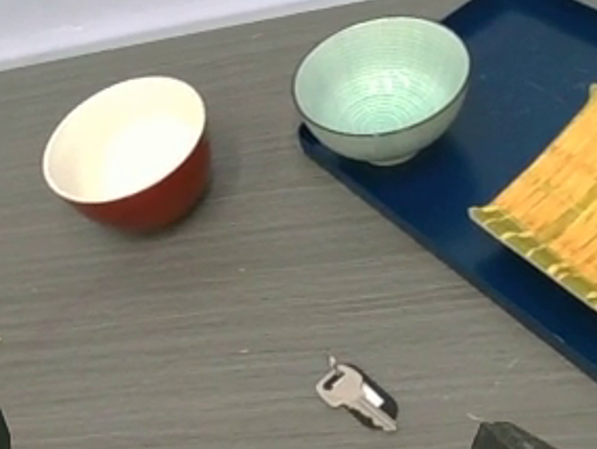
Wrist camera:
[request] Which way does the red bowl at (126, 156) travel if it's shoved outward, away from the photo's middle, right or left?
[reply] Left.
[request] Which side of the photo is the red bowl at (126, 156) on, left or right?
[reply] Left.
